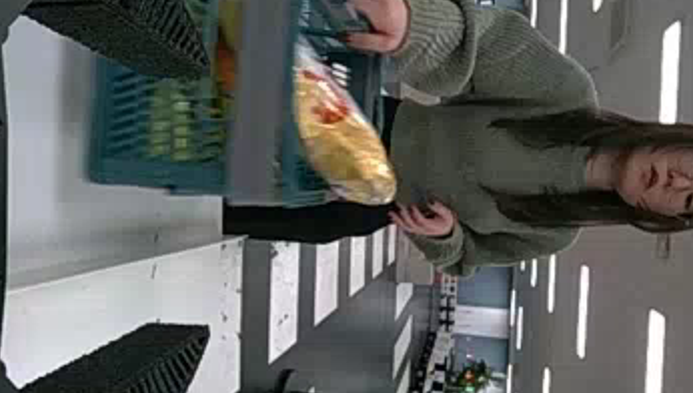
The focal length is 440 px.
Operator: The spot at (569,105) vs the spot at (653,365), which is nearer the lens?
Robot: spot at (569,105)
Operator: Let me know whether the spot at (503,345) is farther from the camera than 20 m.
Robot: No.
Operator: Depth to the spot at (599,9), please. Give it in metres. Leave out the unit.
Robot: 5.58
